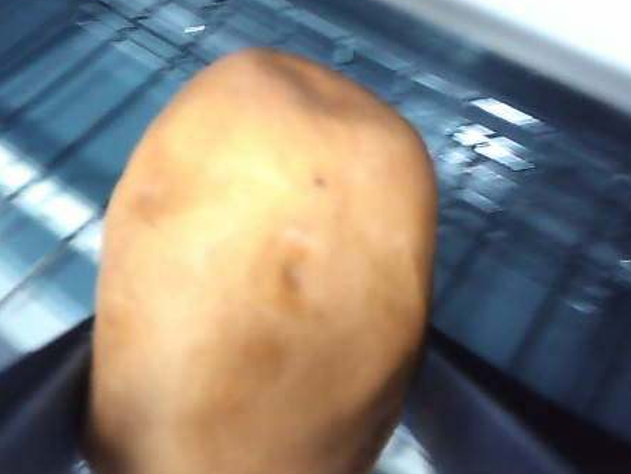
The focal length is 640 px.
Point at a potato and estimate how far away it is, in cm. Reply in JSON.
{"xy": [265, 282], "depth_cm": 9.0}
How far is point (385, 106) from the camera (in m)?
0.11
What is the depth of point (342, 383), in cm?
9.5
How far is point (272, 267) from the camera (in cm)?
9.0
